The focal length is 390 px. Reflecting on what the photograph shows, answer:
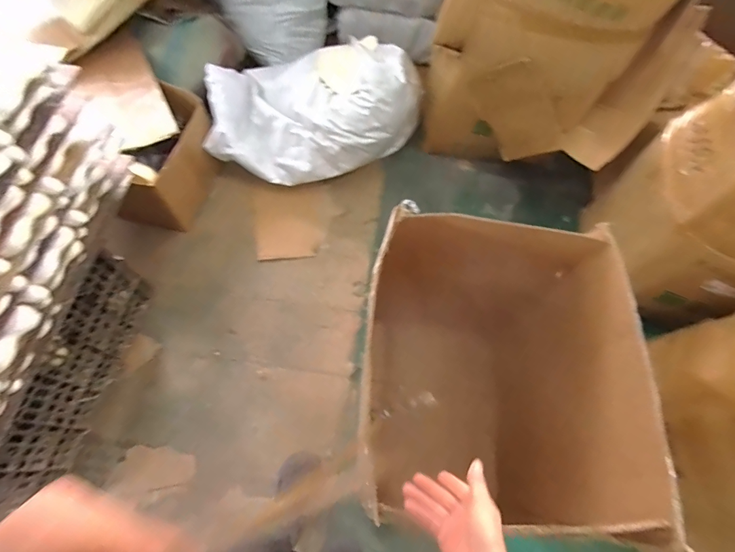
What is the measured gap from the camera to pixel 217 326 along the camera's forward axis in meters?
1.543

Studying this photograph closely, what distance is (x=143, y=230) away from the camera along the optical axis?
1.603 meters

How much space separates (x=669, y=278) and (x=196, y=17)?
7.319 feet

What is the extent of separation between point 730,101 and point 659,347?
751 mm

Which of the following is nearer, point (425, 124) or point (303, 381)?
point (303, 381)

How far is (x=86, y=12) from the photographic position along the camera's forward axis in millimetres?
1700

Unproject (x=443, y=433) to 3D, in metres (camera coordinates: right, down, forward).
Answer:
(0.277, 0.574, 1.441)

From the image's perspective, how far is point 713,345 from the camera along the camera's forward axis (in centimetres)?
104.5

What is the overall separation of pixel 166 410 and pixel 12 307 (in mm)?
669

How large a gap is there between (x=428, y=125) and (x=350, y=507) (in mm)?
1716

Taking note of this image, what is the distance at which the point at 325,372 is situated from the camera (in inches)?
58.42

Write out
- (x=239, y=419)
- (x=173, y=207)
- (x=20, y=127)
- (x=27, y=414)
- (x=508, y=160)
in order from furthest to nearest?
1. (x=508, y=160)
2. (x=173, y=207)
3. (x=239, y=419)
4. (x=27, y=414)
5. (x=20, y=127)

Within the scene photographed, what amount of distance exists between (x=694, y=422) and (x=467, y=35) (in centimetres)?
140.1

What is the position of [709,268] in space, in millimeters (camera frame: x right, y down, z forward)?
(1069, -24, 1233)

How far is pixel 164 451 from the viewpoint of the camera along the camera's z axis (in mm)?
1337

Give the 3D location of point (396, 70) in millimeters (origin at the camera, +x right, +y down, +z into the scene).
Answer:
(115, -813, 1560)

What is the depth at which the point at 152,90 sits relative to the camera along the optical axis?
5.213ft

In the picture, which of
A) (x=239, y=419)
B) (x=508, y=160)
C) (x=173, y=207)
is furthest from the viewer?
(x=508, y=160)

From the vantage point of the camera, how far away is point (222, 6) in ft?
6.346

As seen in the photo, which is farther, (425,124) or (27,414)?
(425,124)

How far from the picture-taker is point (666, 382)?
113.5 cm

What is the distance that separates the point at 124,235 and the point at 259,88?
0.855 m
